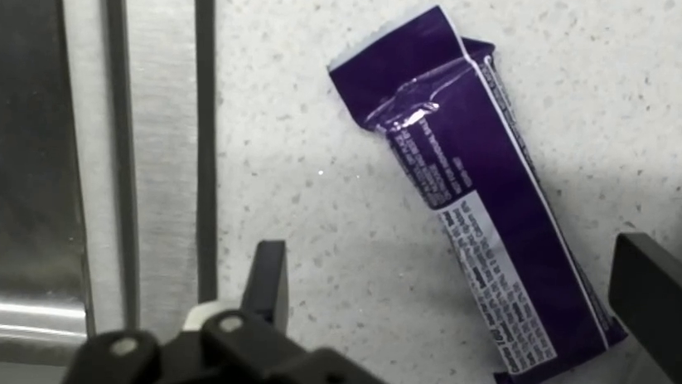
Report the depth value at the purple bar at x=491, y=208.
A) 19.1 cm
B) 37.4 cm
A
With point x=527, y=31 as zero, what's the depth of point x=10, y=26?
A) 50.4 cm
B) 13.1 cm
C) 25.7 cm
B
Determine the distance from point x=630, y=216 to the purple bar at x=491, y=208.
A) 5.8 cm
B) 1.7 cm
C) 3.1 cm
A
